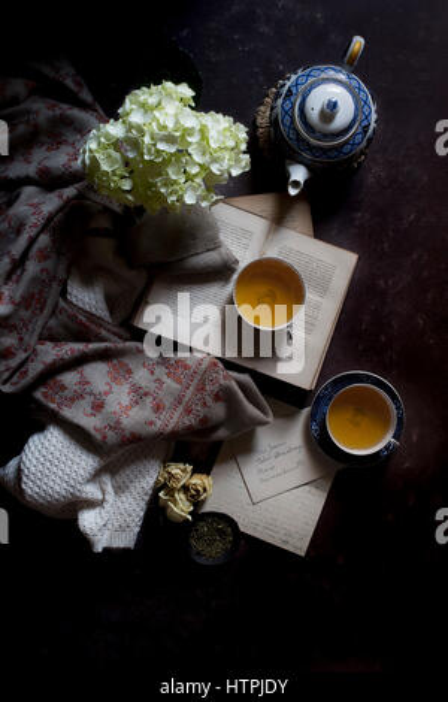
Input: Between the white hydrangea flower near (165, 150) and the open book near (247, 248), which is nearer the lens?
Output: white hydrangea flower
Input: Quick check: width of the cup of green tea near (269, 293)? (in cm)
Output: 9.0
Input: How far are the blue and white teapot near (323, 118) and the open book near (247, 248) from each other? (in cm)
Output: 19.4
Input: Estimate the white ceramic cup near (260, 263)'s real width, not how big it looks in the image. (in cm)
Output: 9.0
